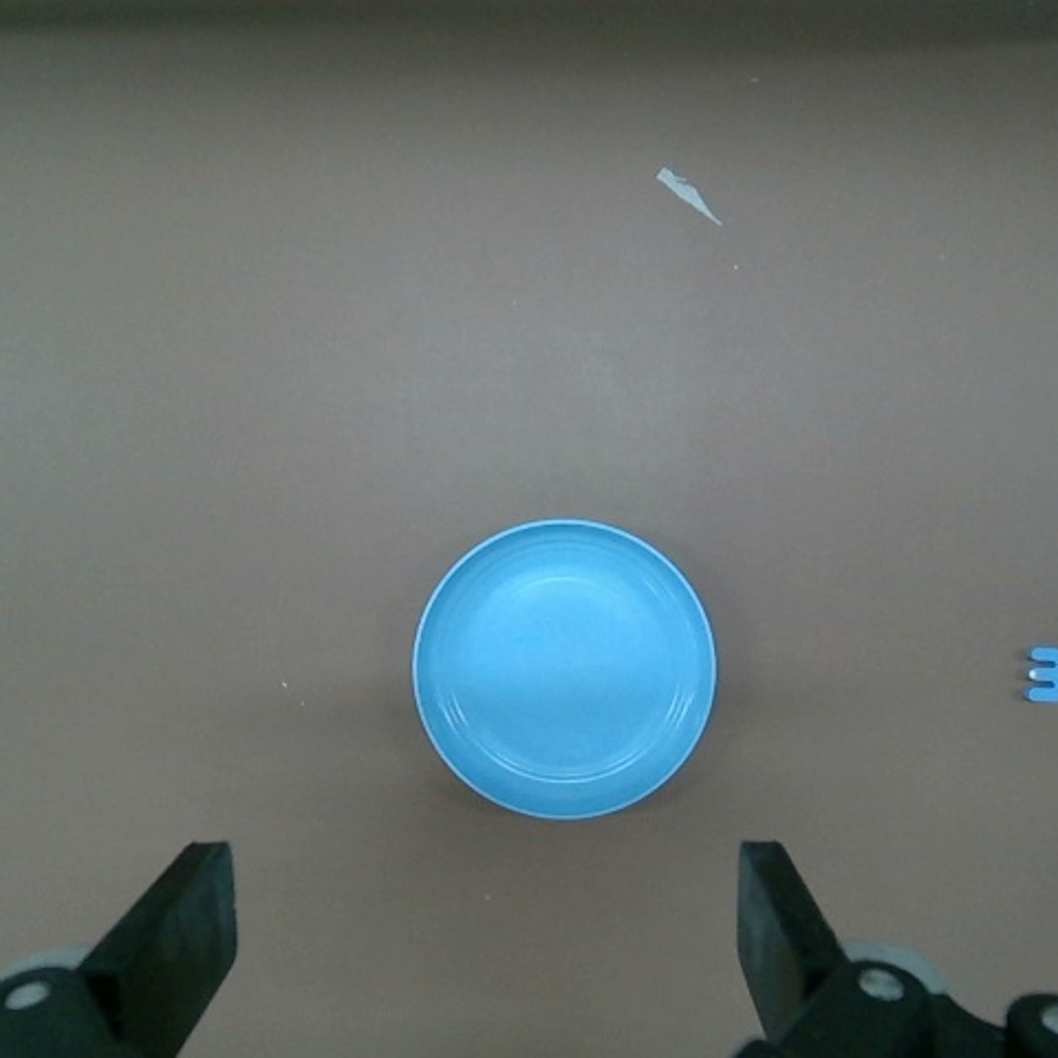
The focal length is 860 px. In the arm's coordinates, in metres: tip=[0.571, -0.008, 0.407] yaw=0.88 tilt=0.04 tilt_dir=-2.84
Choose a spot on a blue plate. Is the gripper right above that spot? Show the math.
Blue plate: at (563, 651)
Spot straight below the gripper: (550, 591)
Error right in the picture ≈ 0.008 m
Error up in the picture ≈ -0.041 m
Picture right, in the arm's axes = (cos(yaw), sin(yaw)) = (cos(0.88), sin(0.88)) = (0.637, 0.771)
Picture up, in the arm's axes = (-sin(yaw), cos(yaw)) = (-0.771, 0.637)
Move = error right × picture right + error up × picture up = 0.008 × (0.637, 0.771) + (-0.041) × (-0.771, 0.637) = (0.037, -0.020) m
Goal = tip + move = (0.571, -0.008) + (0.037, -0.020) = (0.608, -0.028) m
Distance to move = √(0.037² + (-0.020)²) = 0.042 m
Lined up (within 0.02 m)? 0.042 ≥ 0.02, so no
